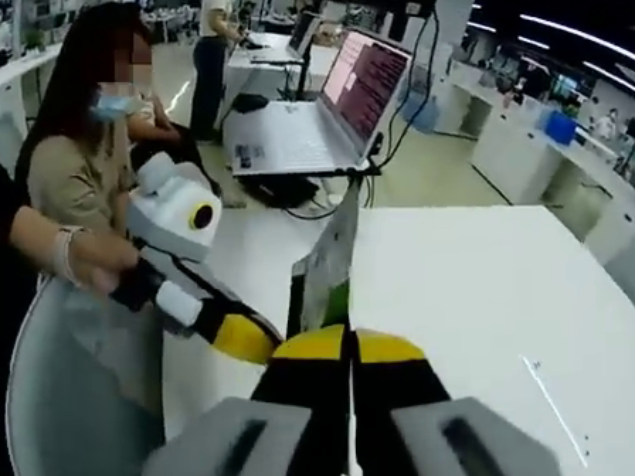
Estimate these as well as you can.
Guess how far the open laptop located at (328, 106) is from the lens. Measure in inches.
28.0 inches
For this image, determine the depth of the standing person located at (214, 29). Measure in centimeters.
158.2 centimeters
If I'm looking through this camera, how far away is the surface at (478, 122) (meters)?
3.117 meters
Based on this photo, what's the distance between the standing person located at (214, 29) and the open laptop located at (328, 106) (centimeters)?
156.6 centimeters
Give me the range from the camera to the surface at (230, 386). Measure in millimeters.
350 millimeters
